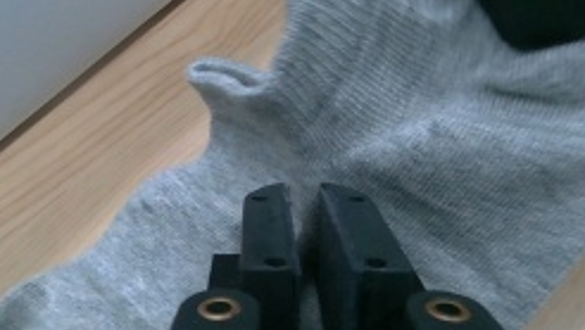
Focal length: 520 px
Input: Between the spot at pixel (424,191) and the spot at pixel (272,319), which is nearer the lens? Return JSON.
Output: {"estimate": "spot at pixel (272,319)"}
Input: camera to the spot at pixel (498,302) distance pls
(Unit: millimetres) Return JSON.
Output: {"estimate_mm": 94}
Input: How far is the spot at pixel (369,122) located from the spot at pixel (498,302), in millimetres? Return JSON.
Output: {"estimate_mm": 40}
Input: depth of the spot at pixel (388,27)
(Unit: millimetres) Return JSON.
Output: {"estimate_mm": 90}
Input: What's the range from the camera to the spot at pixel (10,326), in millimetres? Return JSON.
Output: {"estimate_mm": 97}
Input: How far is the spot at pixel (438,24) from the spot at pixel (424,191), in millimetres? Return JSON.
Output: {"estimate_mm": 28}
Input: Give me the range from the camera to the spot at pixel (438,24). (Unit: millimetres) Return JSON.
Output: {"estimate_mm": 90}
